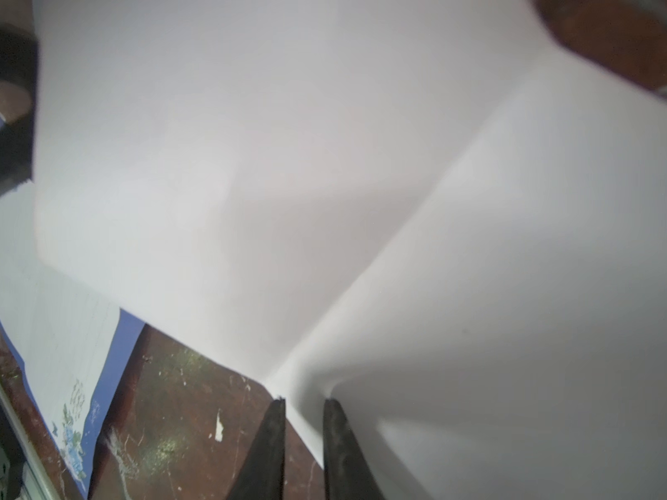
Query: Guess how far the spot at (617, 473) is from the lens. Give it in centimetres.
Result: 6.9 centimetres
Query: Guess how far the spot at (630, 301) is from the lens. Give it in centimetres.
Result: 6.6 centimetres
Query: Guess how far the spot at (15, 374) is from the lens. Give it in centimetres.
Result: 22.5 centimetres
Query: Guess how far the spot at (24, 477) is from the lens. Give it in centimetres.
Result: 22.9 centimetres
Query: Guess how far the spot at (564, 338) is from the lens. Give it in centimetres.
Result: 7.1 centimetres
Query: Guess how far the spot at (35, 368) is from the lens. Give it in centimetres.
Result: 19.5 centimetres
